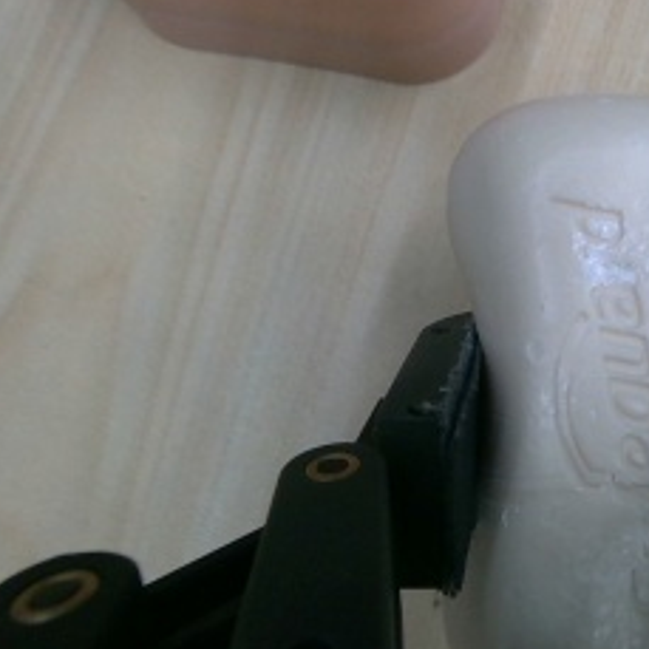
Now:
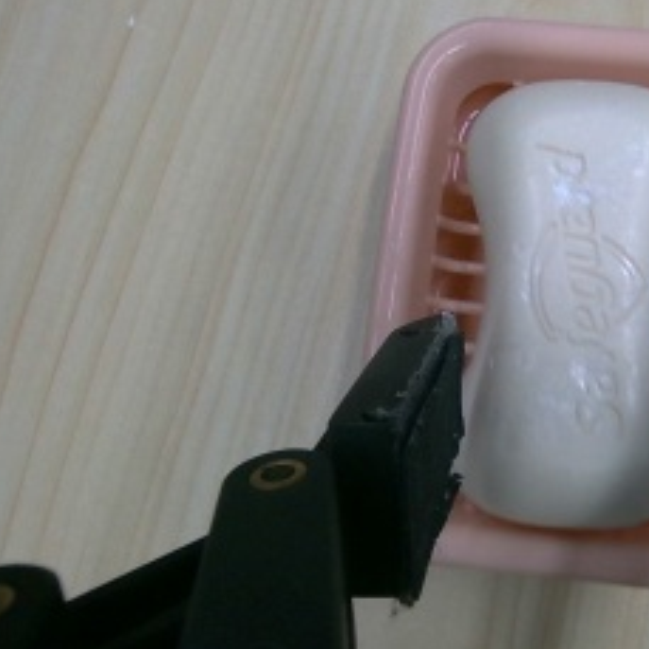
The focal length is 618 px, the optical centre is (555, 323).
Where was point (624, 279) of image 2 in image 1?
moved
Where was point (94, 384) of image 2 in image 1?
out of view
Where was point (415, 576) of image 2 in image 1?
on the gripper
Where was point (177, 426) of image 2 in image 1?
out of view
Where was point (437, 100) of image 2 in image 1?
out of view
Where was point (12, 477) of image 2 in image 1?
out of view
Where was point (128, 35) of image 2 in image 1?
out of view
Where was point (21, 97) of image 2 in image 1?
out of view
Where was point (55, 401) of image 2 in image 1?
out of view
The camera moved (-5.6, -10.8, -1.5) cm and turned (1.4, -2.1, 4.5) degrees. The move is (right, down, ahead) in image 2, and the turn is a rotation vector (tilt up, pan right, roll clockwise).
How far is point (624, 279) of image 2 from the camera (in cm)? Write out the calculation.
Same point in image 1: it moved, so can't triangulate
Depth ≈ 11.9 cm
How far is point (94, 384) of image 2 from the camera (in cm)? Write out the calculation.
Same point in image 1: out of view, so can't triangulate
Depth ≈ 16.8 cm
